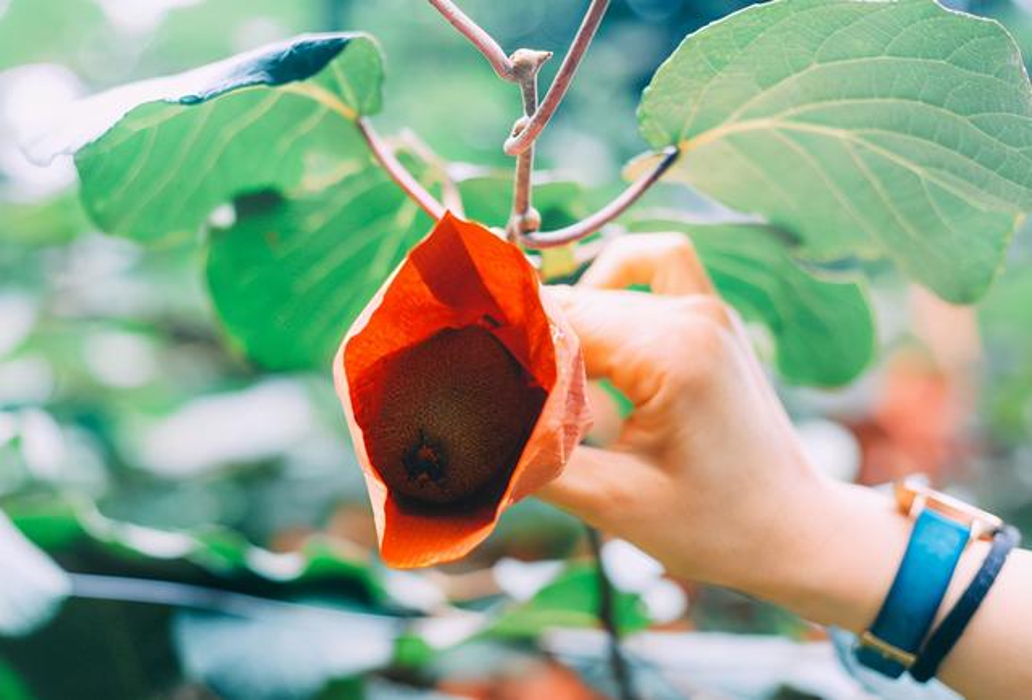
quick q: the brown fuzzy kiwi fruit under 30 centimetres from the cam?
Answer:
no
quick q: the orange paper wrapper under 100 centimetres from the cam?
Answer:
yes
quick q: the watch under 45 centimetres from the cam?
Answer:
no
